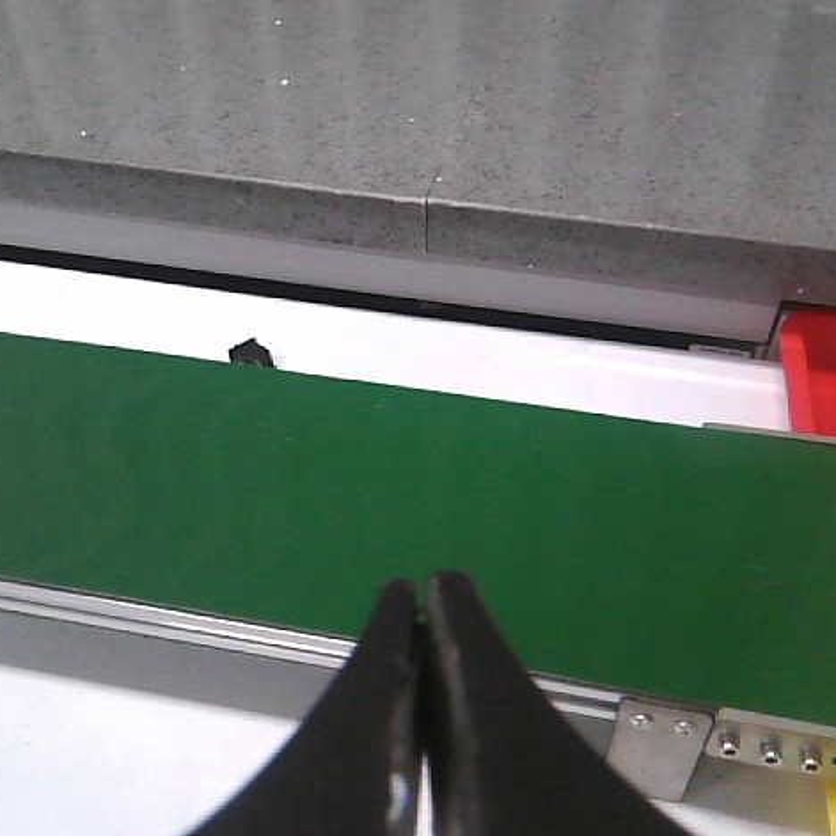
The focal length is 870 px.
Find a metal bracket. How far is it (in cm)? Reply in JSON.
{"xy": [659, 737], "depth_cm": 32.4}
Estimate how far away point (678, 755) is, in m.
0.33
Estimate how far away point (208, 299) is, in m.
0.61
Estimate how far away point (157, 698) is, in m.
0.39
